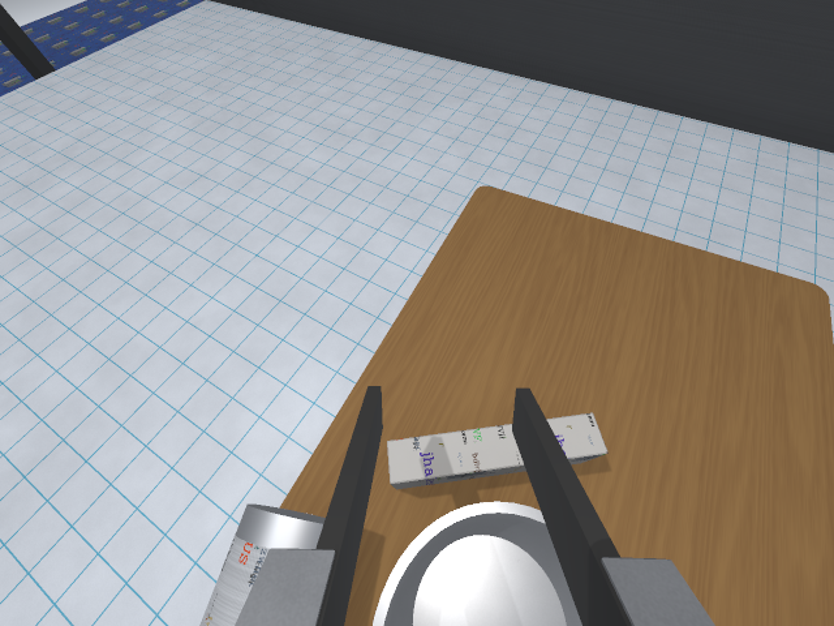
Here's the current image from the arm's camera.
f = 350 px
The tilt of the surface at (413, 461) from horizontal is 0°.
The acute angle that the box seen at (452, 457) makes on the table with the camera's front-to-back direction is 86°.
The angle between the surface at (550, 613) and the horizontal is 0°.
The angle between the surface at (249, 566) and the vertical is 75°.
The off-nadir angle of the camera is 31°.
